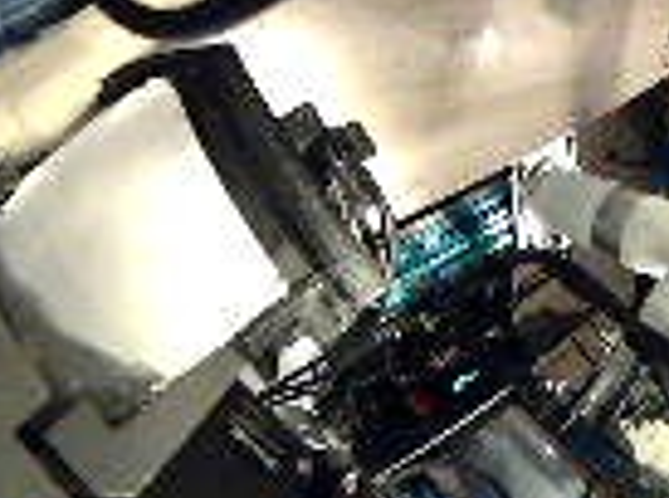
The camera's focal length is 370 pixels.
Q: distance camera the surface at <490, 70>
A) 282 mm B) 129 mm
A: A
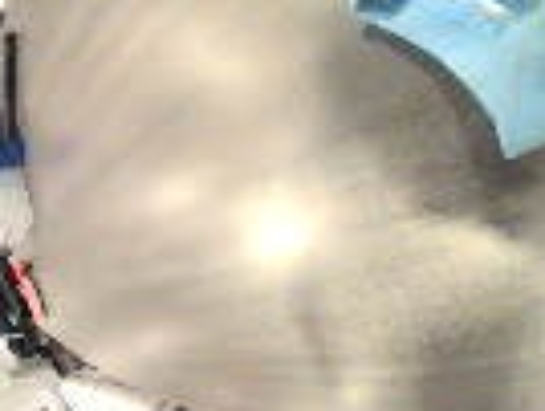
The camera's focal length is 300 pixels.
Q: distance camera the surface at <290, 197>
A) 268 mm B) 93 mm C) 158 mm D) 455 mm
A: A
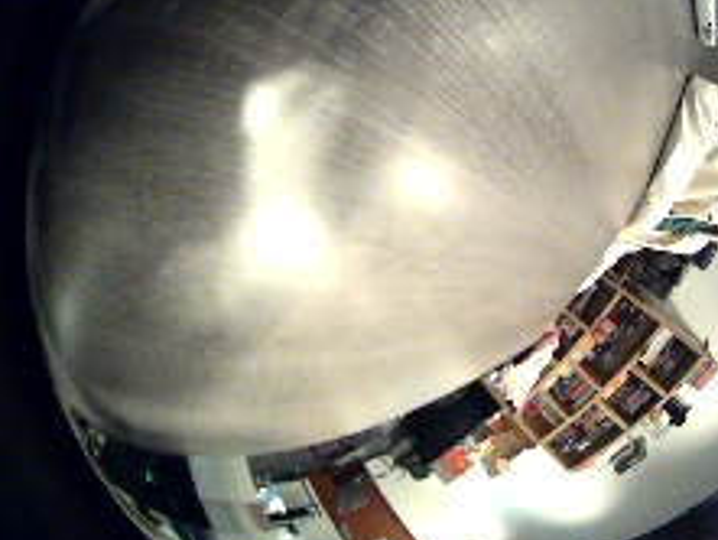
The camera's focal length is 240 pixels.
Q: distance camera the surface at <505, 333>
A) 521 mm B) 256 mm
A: B
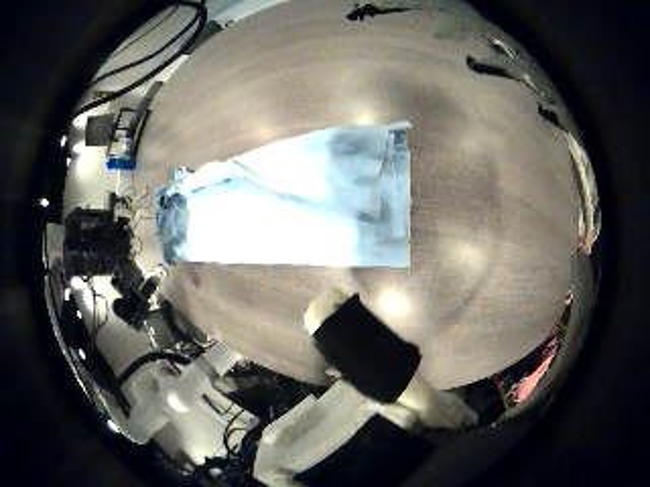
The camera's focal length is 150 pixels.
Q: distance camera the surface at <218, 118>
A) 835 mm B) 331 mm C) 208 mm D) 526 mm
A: C
